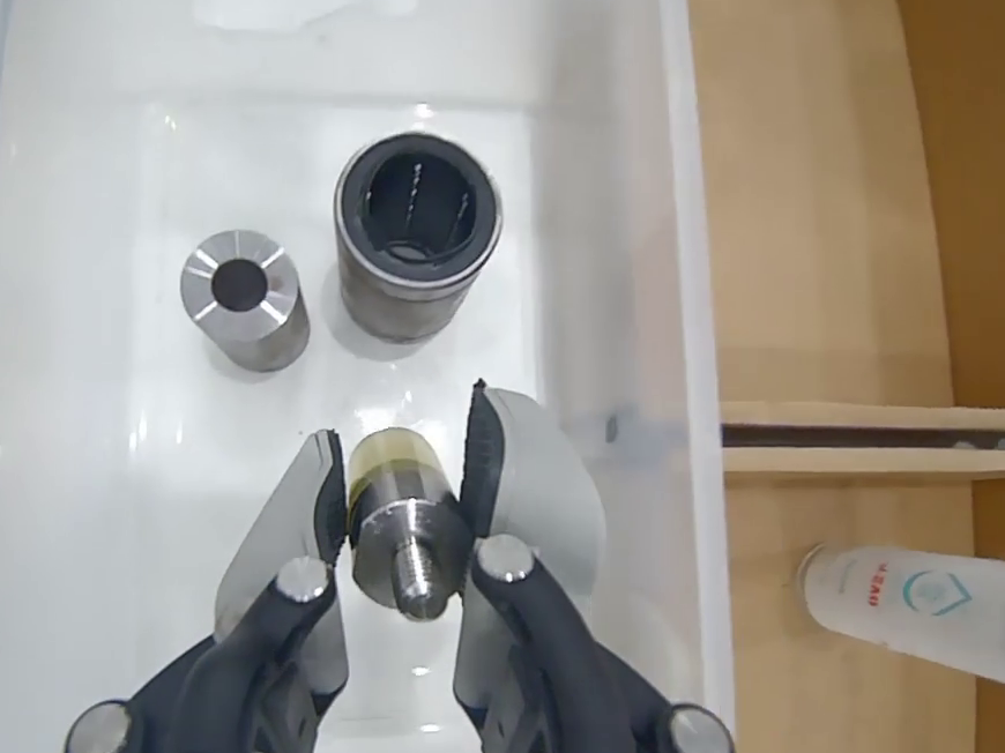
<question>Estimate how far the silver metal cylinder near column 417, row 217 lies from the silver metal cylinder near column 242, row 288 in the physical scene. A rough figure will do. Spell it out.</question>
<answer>Seven centimetres</answer>
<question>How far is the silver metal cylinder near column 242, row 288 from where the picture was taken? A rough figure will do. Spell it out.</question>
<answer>Eighteen centimetres</answer>
